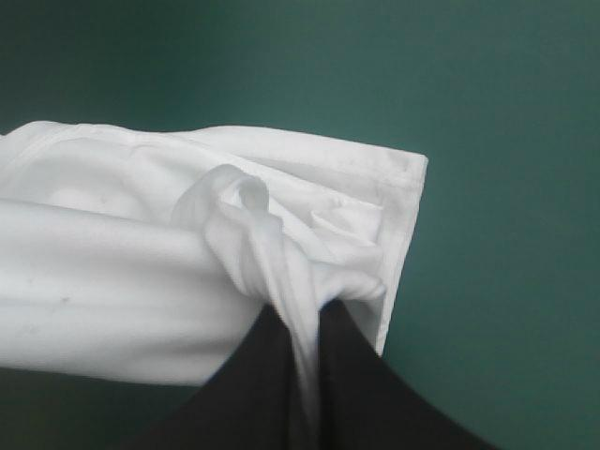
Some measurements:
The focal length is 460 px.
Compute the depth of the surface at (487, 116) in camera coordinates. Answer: About 28.8 centimeters.
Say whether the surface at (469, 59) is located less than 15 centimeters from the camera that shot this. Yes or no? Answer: No.
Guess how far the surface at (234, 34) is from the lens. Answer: About 31.5 centimeters.
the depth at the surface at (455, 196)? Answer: About 27.8 centimeters.
